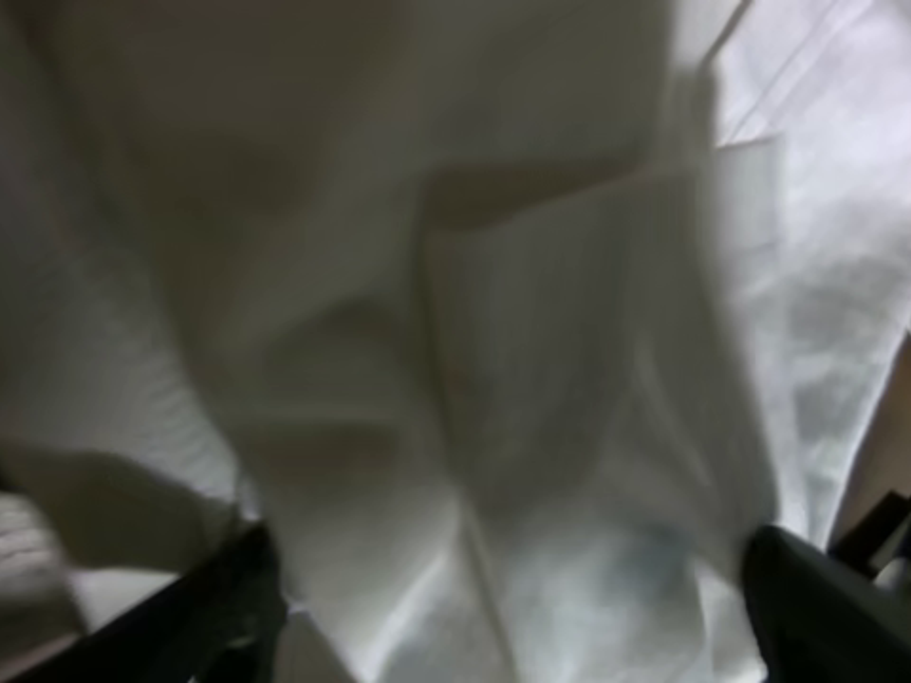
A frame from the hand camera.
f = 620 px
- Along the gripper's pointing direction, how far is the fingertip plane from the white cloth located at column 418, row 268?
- 1.7 cm
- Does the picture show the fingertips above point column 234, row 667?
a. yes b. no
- a
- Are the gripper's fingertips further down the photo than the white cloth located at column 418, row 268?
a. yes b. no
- a
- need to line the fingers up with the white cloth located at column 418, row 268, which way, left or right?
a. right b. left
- b
